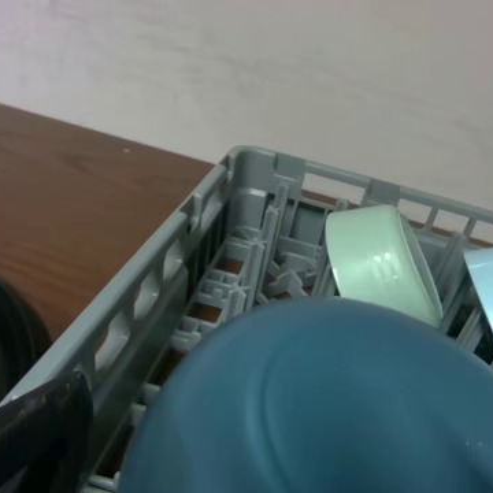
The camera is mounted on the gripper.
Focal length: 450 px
Query: Relative to the gripper, how far over to the left or right is the blue bowl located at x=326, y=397, in millimetres?
Result: right: 7
Query: Estimate depth: the blue bowl. Use millimetres. Leave out the unit.
Result: 167
